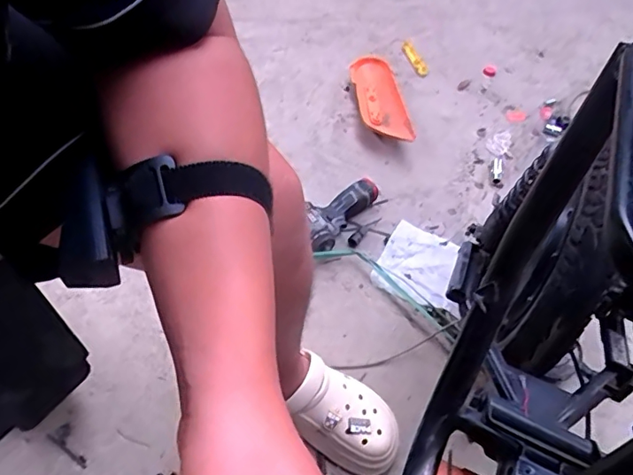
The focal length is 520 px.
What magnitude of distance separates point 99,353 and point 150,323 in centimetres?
8.8

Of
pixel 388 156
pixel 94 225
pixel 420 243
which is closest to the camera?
pixel 94 225

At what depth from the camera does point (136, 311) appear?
33.79 inches

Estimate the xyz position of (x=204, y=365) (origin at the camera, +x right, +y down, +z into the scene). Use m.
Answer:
(-0.052, 0.059, 0.240)

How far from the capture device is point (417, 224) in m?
1.043

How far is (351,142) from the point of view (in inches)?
46.17

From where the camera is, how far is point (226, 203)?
0.928ft

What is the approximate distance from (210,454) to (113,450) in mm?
625

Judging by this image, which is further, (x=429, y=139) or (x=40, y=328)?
(x=429, y=139)

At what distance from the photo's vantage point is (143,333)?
2.768 feet

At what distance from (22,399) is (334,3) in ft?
3.872

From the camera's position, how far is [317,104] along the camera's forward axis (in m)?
1.246

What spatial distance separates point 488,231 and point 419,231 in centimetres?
39.7

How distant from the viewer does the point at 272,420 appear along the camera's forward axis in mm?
233

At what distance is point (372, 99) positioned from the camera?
123.0cm

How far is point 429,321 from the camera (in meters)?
0.917

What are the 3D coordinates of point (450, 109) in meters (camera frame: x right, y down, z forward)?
(0.320, -0.306, 1.242)

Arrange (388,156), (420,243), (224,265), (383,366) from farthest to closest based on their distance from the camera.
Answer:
(388,156)
(420,243)
(383,366)
(224,265)

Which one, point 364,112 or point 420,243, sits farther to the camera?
point 364,112

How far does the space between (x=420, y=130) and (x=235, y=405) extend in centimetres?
104.1

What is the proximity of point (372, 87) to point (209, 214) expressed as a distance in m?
1.033

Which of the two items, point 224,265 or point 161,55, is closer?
point 224,265

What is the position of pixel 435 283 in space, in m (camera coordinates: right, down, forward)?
(0.223, 0.085, 0.974)
